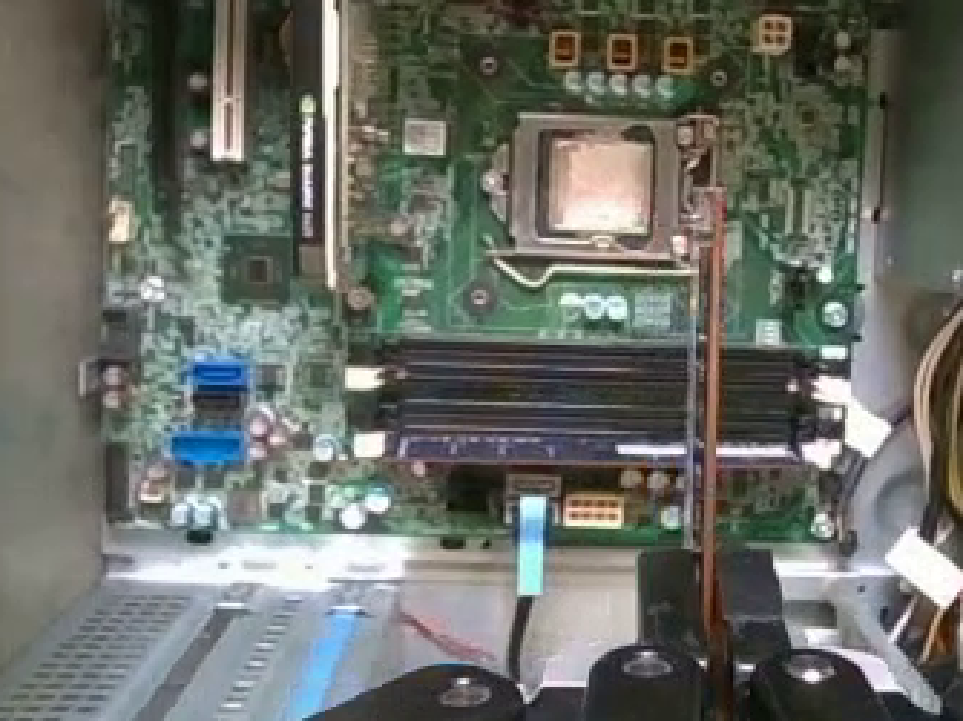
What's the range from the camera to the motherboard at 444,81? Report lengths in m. 0.370 metres
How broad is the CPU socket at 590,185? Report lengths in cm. 6.2 centimetres
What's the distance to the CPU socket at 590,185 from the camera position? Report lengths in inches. 14.6 inches
